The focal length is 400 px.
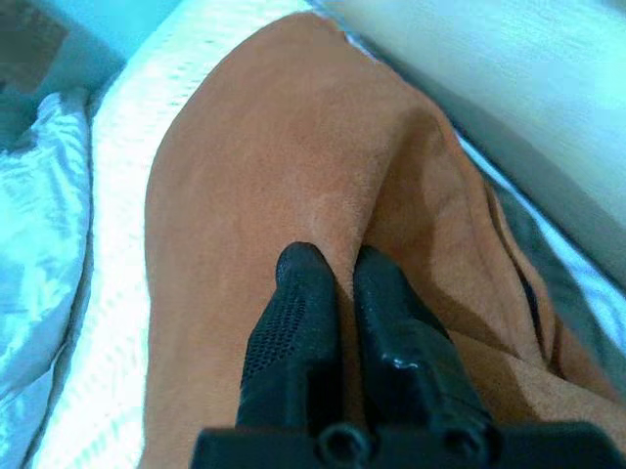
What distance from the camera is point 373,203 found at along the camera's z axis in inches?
4.17

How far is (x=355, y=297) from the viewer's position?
81mm

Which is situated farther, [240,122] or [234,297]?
[240,122]

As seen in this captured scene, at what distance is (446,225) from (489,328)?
34 mm

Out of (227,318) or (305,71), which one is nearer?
(227,318)

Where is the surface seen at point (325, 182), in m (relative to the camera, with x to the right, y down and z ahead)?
(0.004, -0.014, 0.113)

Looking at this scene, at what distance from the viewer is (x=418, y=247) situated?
0.398 ft

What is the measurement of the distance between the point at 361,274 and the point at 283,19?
22.8 cm

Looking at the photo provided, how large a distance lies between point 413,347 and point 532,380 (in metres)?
0.044

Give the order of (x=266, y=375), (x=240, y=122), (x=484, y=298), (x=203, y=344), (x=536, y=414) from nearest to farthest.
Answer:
(x=266, y=375) → (x=536, y=414) → (x=484, y=298) → (x=203, y=344) → (x=240, y=122)

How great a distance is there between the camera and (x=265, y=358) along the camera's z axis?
0.065 metres

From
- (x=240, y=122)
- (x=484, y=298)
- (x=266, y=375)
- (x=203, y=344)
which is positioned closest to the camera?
(x=266, y=375)

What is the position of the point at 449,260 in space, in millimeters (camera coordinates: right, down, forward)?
(42, 9, 122)

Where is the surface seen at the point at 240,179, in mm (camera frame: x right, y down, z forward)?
(-29, -21, 160)

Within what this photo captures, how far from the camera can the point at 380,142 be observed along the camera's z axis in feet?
0.376

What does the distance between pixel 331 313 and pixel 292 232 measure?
4.9 cm

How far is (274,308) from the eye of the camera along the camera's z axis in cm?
7.4

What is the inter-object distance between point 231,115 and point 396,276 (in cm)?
15.0

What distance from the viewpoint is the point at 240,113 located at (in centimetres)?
19.5

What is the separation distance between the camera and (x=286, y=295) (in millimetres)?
76

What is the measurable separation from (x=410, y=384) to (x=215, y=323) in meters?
0.094

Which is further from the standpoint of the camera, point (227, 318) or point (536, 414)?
point (227, 318)

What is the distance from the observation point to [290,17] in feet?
0.837
